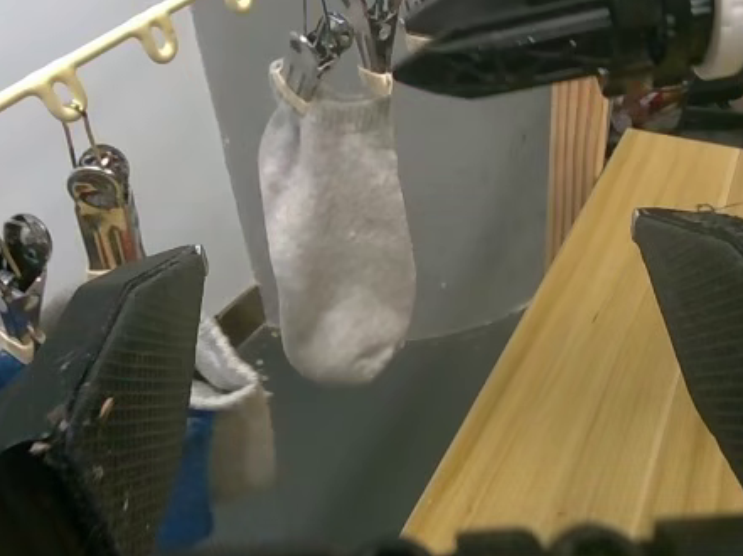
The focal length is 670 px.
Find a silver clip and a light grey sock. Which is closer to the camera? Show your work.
Silver clip: at (98, 181), depth ≈ 18.9 cm
Light grey sock: at (339, 236), depth ≈ 30.8 cm
Compare the depths: 18.9 < 30.8
Closer to the camera: silver clip
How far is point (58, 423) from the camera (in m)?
0.061
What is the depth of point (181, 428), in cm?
9.3
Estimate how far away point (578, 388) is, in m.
0.370
